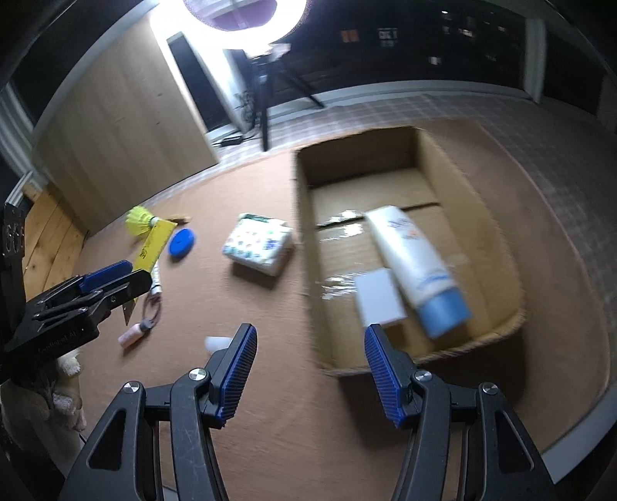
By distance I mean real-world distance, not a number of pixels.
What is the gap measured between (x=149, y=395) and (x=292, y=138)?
468 mm

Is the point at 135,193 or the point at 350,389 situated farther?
the point at 135,193

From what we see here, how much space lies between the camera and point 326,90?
46.8 cm

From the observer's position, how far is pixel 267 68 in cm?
32.7

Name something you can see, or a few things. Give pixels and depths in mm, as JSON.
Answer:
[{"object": "tan worktop", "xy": [270, 385], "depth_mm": 210}]

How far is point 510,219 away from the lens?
8.57 inches

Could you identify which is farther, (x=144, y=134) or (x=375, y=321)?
(x=144, y=134)

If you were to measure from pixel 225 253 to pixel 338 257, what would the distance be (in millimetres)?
133

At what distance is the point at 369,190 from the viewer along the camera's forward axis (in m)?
0.29

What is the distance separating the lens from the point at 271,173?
14.57 inches

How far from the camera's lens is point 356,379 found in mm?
194

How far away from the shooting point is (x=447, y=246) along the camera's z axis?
8.85 inches

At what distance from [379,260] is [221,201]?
0.909 feet

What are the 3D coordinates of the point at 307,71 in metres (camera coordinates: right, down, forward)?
(-0.006, -0.463, 0.424)

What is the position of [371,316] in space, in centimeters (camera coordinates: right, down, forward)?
(5.1, 4.1, 18.7)

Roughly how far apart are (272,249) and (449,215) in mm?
205

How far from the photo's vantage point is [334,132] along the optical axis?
396mm
